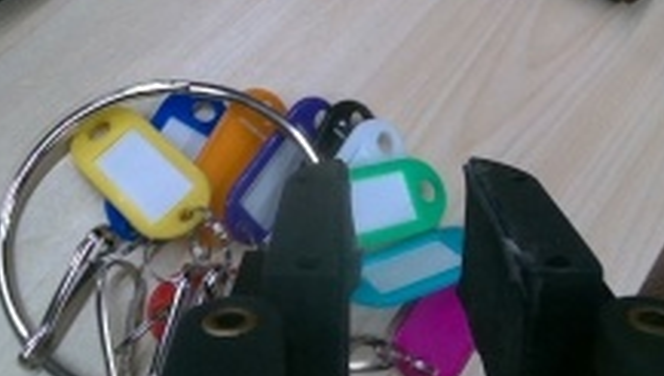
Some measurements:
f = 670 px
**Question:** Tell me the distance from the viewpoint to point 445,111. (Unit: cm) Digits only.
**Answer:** 21.2

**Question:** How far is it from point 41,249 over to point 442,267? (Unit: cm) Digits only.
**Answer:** 10.6

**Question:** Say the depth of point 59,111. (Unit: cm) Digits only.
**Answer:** 18.7

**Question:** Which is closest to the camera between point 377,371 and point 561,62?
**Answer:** point 377,371

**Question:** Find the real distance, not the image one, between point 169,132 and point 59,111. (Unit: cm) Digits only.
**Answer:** 3.1

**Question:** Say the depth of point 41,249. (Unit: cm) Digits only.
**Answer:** 17.6

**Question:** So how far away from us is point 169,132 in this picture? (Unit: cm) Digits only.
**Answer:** 18.7

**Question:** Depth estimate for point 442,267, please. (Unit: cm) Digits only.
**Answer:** 17.8

